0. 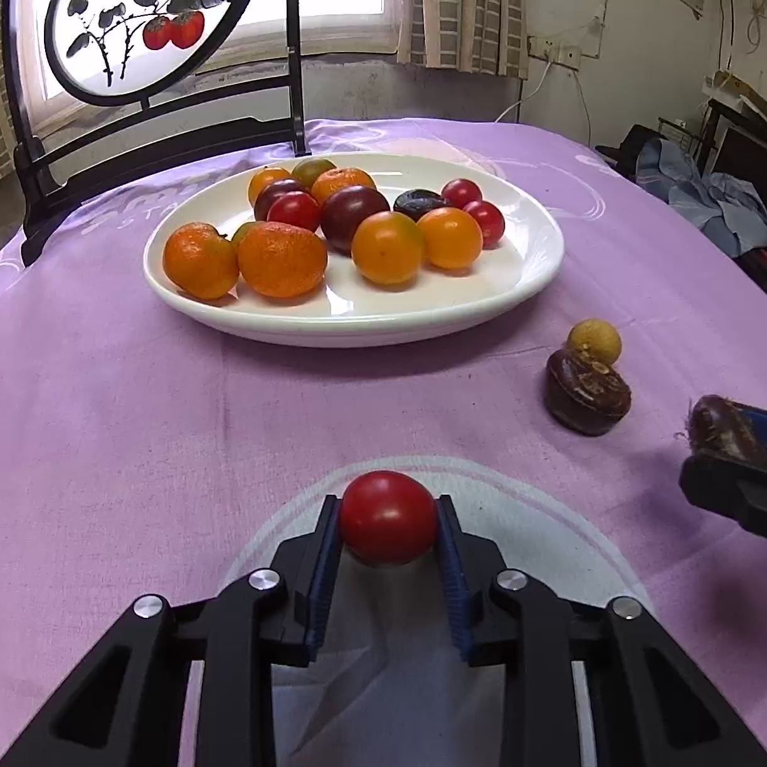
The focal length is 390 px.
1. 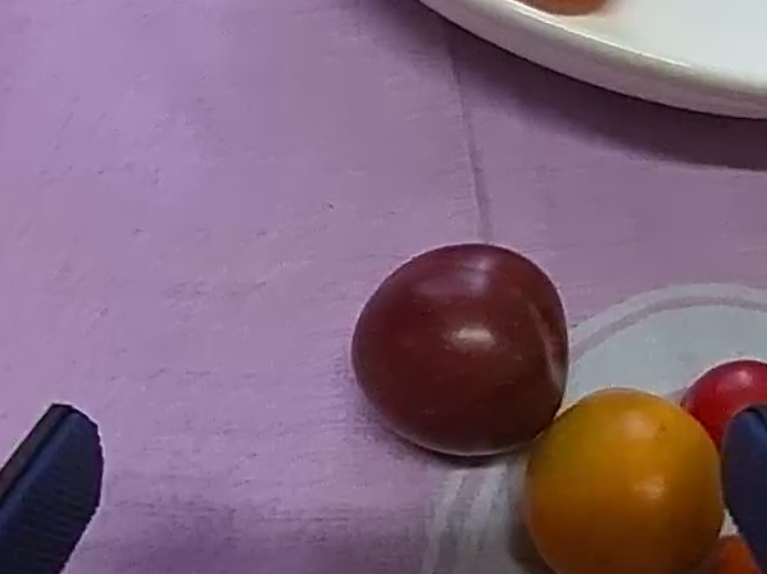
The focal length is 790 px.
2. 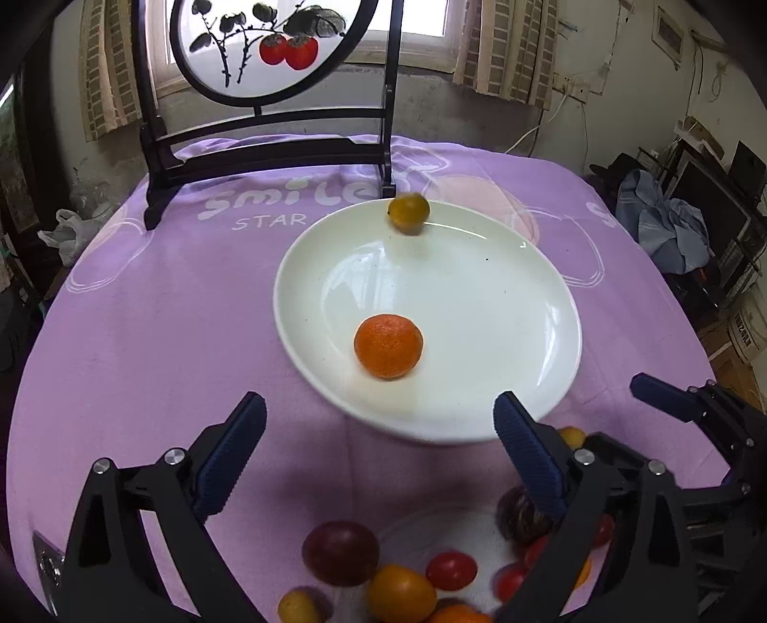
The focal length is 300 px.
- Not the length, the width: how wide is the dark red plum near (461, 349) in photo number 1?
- Roughly 4.0 cm.
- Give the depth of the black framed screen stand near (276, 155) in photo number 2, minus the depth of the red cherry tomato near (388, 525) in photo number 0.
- 24.3 cm.
